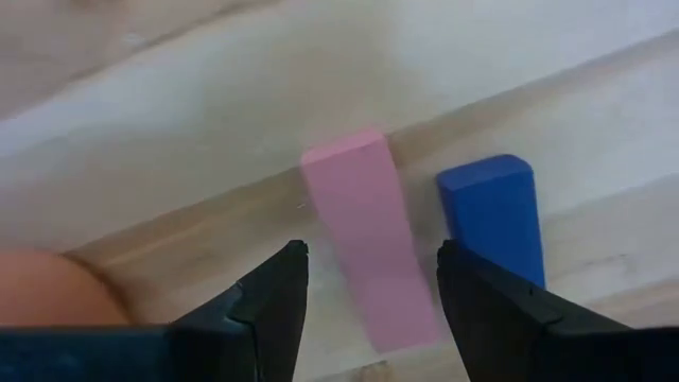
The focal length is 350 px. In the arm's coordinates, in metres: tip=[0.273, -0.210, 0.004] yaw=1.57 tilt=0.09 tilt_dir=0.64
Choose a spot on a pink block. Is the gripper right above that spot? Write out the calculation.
Pink block: at (365, 249)
Where the gripper would land: (374, 254)
Offset right in the picture ≈ -0.003 m
Offset up in the picture ≈ 0.002 m
Picture right, in the arm's axes = (cos(yaw), sin(yaw)) = (cos(1.57), sin(1.57)) = (0.001, 1.000)
Picture up, in the arm's axes = (-sin(yaw), cos(yaw)) = (-1.000, 0.001)
Move = offset right · picture right + offset up · picture up = -0.003 · (0.001, 1.000) + 0.002 · (-1.000, 0.001) = (-0.002, -0.003) m
Goal = tip + move = (0.273, -0.210) + (-0.002, -0.003) = (0.271, -0.213) m
Distance to move = √((-0.002)² + (-0.003)²) = 0.004 m
Lined up (within 0.02 m)? 0.004 < 0.02, so yes
